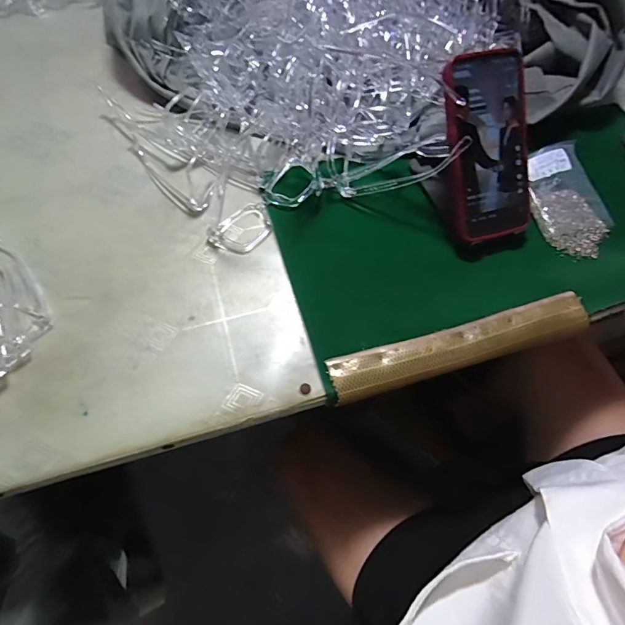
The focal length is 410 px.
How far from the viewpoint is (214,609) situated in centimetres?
89.8

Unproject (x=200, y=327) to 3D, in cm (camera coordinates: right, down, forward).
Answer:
(-10.4, 1.4, 37.7)

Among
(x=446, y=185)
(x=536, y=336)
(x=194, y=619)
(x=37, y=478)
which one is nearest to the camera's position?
(x=37, y=478)

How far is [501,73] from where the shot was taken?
14.57 inches

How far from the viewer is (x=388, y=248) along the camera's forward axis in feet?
1.417

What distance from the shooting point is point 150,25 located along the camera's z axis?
20.13 inches

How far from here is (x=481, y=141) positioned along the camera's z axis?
38.3 centimetres

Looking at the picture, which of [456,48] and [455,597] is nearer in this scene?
[455,597]

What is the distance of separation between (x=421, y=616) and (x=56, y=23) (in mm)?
872

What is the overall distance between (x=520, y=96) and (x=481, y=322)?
220 mm

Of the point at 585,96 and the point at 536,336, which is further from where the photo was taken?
the point at 585,96

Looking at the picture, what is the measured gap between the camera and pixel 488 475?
2.917 feet

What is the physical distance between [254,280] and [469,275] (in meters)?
0.221

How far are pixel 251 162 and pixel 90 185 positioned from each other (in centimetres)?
18.6

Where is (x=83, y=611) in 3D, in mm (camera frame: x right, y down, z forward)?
(-244, 319, 433)

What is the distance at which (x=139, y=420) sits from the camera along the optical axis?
0.334 meters

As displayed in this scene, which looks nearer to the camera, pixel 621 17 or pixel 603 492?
pixel 603 492

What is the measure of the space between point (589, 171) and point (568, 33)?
0.206 meters

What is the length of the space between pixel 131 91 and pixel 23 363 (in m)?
0.402

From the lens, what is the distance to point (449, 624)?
8.67 inches

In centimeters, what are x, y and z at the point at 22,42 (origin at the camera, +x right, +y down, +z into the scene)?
(-43.3, -40.3, 60.5)

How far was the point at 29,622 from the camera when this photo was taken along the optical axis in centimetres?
39.1

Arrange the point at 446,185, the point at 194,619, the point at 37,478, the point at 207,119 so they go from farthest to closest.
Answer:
1. the point at 194,619
2. the point at 207,119
3. the point at 446,185
4. the point at 37,478
